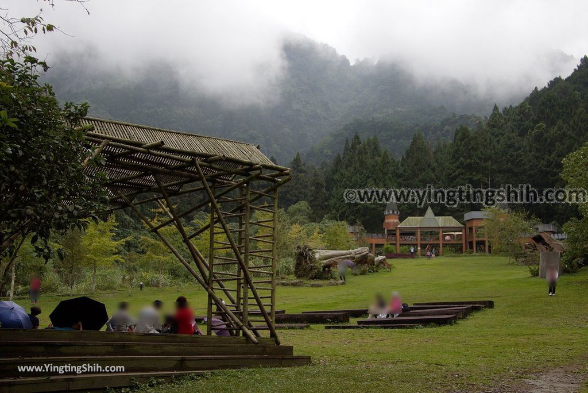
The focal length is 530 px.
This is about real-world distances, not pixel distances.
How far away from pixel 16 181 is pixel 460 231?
60.5 metres

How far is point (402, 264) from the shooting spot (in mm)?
46594

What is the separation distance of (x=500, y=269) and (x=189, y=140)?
3130cm

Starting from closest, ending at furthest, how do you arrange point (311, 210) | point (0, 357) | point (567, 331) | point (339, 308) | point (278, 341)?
point (0, 357), point (278, 341), point (567, 331), point (339, 308), point (311, 210)

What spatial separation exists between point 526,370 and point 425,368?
1534 mm

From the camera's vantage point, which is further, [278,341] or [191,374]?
[278,341]

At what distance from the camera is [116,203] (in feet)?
34.6

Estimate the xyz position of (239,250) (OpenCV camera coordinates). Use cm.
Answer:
(-103, 103, 1009)

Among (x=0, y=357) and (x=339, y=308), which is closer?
(x=0, y=357)

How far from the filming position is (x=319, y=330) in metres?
14.9

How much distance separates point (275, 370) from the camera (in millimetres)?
8320

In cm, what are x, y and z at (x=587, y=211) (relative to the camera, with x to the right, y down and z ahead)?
(1203, 62, 2188)

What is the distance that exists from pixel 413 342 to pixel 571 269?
62.8 ft

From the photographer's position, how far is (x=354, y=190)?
74812 millimetres

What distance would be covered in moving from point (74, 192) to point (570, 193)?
2316cm

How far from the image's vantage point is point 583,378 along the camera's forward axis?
755cm

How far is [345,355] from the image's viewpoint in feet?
34.0

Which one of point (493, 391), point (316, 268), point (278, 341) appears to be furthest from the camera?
point (316, 268)

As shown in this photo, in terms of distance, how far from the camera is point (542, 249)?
3106cm

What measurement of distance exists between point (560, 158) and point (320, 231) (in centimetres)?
3352

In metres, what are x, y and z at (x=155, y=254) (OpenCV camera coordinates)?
(-8.13, 3.38, 31.25)

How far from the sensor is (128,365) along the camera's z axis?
22.0 ft
